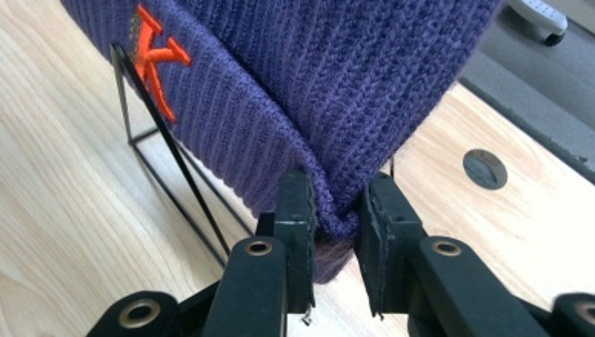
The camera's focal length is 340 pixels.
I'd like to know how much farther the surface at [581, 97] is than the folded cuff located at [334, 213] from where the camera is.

1192 millimeters

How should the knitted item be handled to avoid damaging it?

Grip gently, without snagging the yarn.

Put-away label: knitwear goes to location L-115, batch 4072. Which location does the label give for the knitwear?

L-115

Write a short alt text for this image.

A black robotic gripper holds a purple knitted item above a light wood-grain surface.

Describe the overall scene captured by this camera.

A black two-fingered gripper is pinching a purple ribbed knit item with red-orange embroidery on it. Below is a light wood-grain surface with a black wire frame standing on it. A dark grey area with part of a pale object is at the upper right.

